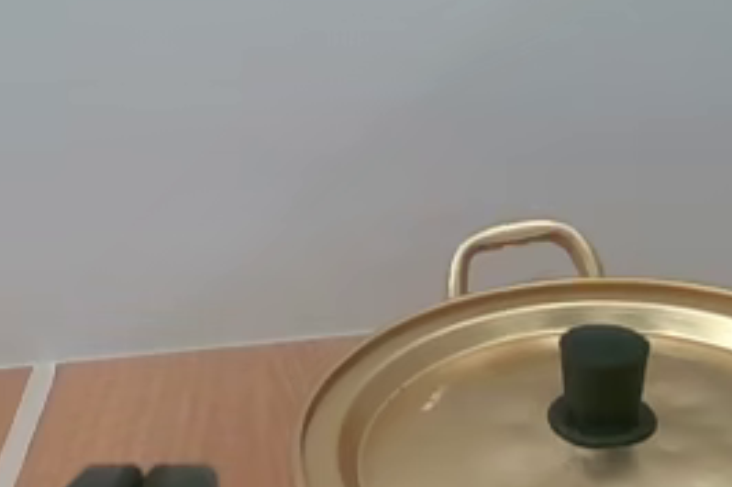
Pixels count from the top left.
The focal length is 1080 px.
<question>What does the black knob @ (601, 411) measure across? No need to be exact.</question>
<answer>Approximately 0.02 meters.</answer>
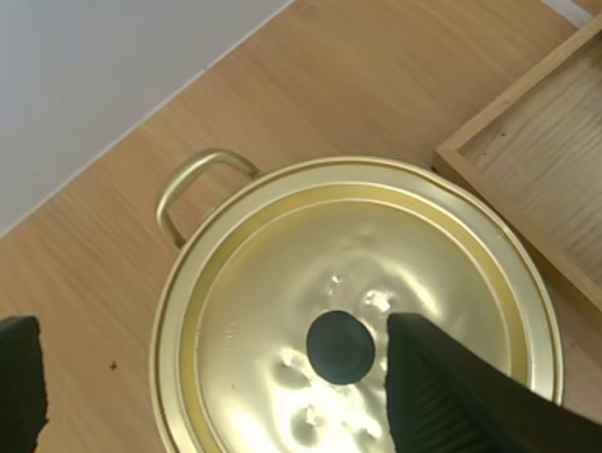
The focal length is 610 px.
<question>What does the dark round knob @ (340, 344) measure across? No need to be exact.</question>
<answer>Approximately 0.03 meters.</answer>
